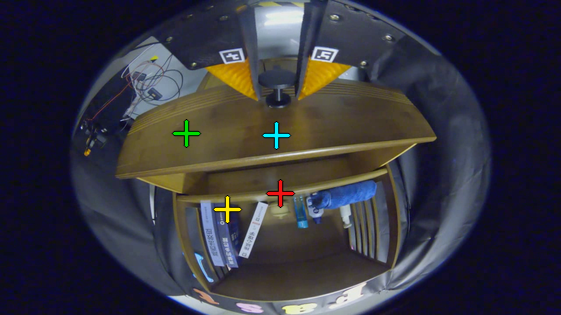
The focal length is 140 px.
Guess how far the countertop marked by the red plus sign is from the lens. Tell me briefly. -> 11.1 in from the camera.
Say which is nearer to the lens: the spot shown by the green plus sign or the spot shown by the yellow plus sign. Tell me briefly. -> I'd say the spot shown by the green plus sign.
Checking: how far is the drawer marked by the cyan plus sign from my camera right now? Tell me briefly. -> It's about 5.1 in away.
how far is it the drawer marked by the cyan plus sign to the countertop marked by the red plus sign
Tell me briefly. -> Best guess: 7.5 in.
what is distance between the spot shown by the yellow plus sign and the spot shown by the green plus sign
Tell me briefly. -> Approximately 14.1 in.
